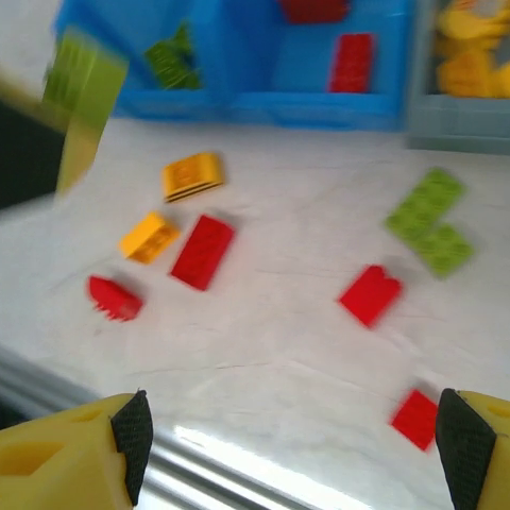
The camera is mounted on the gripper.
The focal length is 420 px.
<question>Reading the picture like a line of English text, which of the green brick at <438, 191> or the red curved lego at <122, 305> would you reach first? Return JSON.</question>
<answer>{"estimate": "the red curved lego"}</answer>
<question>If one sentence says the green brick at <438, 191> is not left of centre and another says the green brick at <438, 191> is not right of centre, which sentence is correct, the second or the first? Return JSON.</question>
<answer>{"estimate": "the first"}</answer>
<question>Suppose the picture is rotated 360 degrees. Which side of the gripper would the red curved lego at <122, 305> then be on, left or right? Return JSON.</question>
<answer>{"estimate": "left"}</answer>
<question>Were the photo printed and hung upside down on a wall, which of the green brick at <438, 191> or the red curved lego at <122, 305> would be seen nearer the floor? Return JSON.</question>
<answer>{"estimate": "the green brick"}</answer>
